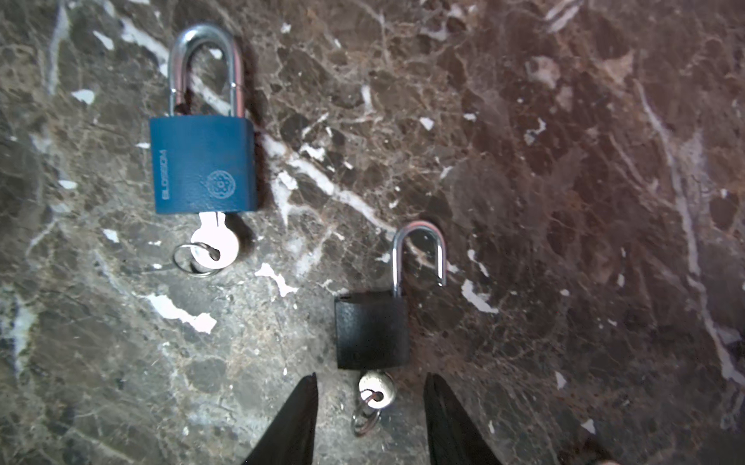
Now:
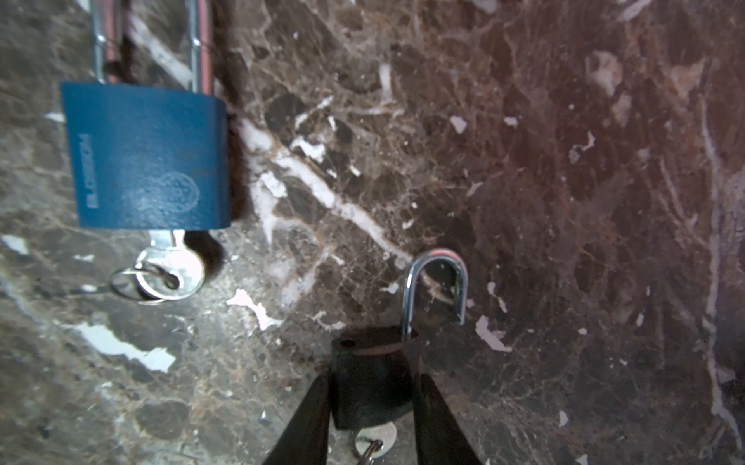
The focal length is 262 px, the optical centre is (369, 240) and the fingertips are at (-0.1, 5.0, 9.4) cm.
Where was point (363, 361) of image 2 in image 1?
[356, 312]
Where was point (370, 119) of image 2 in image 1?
[357, 126]
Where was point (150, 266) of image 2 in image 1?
[200, 243]
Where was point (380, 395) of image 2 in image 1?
[373, 342]
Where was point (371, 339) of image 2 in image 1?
[364, 297]
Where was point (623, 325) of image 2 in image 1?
[604, 285]
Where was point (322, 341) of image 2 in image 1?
[330, 305]
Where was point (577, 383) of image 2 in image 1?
[569, 344]
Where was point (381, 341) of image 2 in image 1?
[373, 298]
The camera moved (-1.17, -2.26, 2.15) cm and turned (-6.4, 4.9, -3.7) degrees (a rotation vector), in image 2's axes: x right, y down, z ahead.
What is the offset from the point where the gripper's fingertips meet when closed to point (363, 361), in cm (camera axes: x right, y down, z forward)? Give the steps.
Match in image 1: (356, 312)
Lens distortion: small
Corrected for the turn = (356, 312) rotated by (6.4, -4.9, 3.7) degrees = (330, 280)
Parallax in y = 280 - 361 = -81 px
Pixels from centre = 280 - 240 = 40 px
Depth = (focal length * move down - pixels from centre * move ahead) / parallax = (262 * (-2.26) - 40 * 2.15) / (-81) = (-592.12 - 86) / (-81) = -678.12 / (-81) = 8.4 cm
Right of the camera: about -0.2 cm
Down from the camera: about 3.6 cm
From the fingertips = (right, down, depth) - fingertips = (-0.2, 3.6, 8.4) - (-0.1, 5.0, 9.4) = (-0.1, -1.4, -1.0) cm
Between the fingers? maybe
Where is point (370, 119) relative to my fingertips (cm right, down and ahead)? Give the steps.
Match in image 1: (357, 126)
Lens distortion: small, but non-square pixels can throw off triangulation
Estimated depth: about 8.7 cm
Right of the camera: about 0.1 cm
Down from the camera: about -3.8 cm
From the fingertips = (right, down, depth) - fingertips = (0.1, -3.8, 8.7) - (-0.1, 5.0, 9.4) = (0.2, -8.8, -0.7) cm
Between the fingers? no
